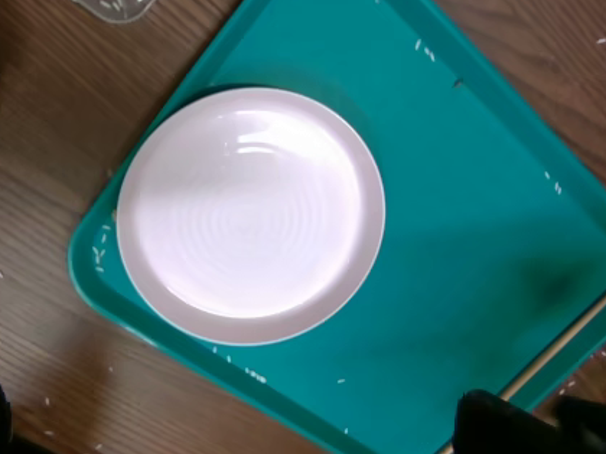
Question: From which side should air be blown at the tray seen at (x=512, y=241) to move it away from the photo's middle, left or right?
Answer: Left.

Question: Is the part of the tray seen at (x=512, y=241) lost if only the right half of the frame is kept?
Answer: No.

